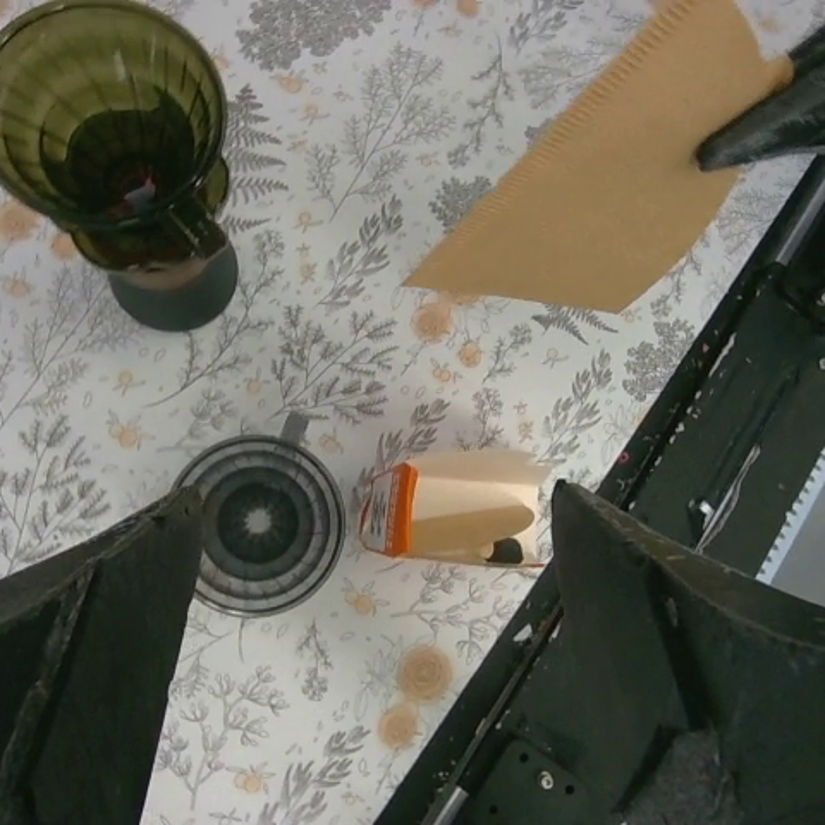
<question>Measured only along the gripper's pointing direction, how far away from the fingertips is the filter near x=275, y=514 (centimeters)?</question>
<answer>17.0cm.</answer>
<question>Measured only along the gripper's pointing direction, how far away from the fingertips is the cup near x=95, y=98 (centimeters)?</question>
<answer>24.6cm.</answer>
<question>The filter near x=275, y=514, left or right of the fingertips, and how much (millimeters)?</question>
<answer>72mm to the left.</answer>
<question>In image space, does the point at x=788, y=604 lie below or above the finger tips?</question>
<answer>Below.</answer>
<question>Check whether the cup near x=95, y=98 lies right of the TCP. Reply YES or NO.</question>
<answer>NO.</answer>
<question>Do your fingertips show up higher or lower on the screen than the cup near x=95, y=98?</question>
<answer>Lower.</answer>
